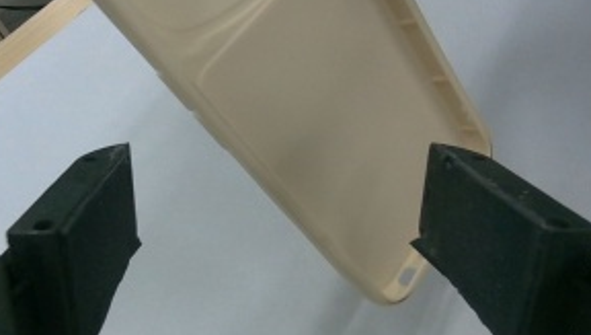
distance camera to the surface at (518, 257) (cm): 8
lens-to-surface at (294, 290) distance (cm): 22
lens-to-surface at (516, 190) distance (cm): 8
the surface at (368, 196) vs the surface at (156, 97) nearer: surface at (368, 196)
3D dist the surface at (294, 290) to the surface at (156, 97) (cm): 18
